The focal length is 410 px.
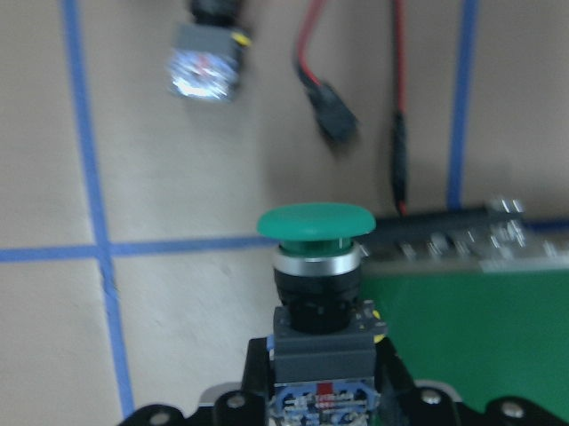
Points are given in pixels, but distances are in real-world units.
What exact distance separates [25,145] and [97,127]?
4.8 cm

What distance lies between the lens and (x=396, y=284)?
0.216m

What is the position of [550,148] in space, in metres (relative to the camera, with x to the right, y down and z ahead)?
(0.177, -0.044, 0.275)

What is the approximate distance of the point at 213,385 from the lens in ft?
1.016

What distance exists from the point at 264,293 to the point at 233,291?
0.072ft

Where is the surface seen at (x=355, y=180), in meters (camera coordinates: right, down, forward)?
(0.045, -0.023, 0.275)

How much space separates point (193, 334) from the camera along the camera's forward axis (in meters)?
0.299

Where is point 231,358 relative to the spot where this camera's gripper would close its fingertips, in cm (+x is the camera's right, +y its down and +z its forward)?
(-5.3, 4.9, 14.5)

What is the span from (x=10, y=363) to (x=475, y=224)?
33.2cm

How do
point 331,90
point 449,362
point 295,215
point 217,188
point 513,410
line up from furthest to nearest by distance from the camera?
point 217,188 → point 331,90 → point 449,362 → point 295,215 → point 513,410

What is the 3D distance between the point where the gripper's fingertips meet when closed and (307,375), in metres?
0.032

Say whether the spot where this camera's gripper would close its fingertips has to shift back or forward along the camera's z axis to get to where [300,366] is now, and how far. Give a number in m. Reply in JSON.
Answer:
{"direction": "back", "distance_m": 0.032}

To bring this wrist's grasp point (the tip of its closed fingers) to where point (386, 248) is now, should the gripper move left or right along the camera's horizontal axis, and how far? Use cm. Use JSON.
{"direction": "right", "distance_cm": 4.2}

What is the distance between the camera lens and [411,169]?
0.274m

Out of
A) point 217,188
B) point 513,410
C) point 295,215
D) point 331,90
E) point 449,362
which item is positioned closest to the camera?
point 513,410

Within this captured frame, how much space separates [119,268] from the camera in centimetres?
28.5

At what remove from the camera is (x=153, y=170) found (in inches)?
10.59

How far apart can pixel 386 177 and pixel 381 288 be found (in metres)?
0.088

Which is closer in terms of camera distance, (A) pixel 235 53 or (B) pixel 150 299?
(A) pixel 235 53

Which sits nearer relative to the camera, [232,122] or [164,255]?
[232,122]

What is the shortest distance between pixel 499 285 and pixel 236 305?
0.169 metres

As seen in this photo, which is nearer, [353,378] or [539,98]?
[353,378]

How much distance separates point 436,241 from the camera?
0.748 ft

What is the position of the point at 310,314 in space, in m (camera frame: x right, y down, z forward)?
(0.007, 0.031, 0.128)

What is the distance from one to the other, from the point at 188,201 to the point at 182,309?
0.261ft

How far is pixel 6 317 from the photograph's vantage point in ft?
0.953

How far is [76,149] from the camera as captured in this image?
26.4cm
